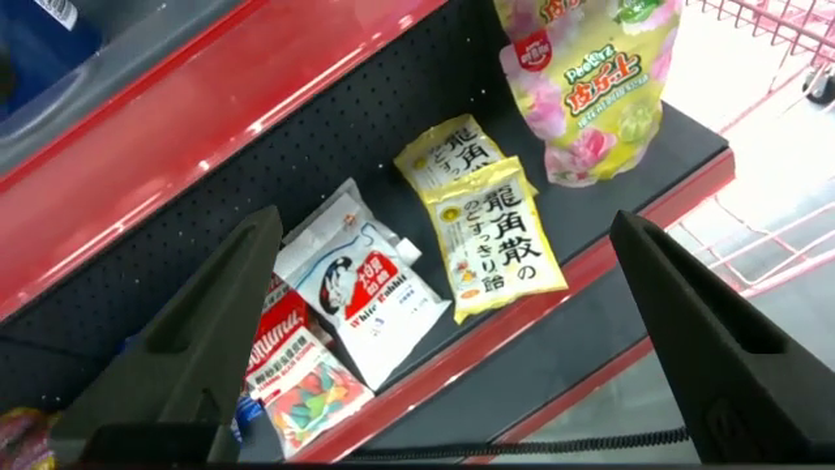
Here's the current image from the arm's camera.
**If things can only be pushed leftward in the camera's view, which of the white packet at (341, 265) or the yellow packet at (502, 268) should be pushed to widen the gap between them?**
the white packet

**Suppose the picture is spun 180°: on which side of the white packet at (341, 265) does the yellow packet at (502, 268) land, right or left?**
left

